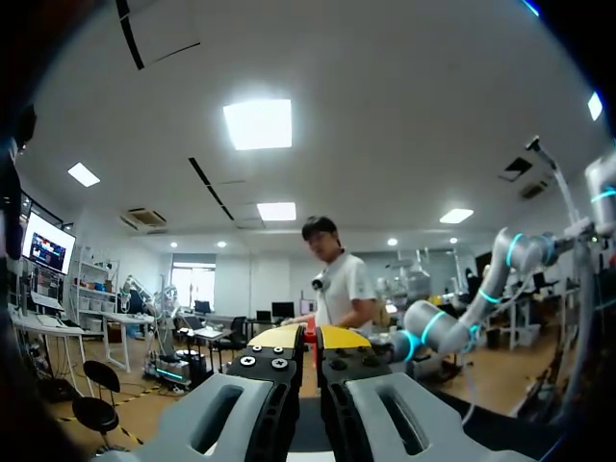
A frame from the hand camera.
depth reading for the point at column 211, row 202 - 2.87 metres
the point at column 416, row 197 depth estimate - 3.05 metres
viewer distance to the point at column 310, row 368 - 2.98 metres
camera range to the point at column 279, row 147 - 1.95 metres
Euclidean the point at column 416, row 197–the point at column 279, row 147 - 2.36 metres
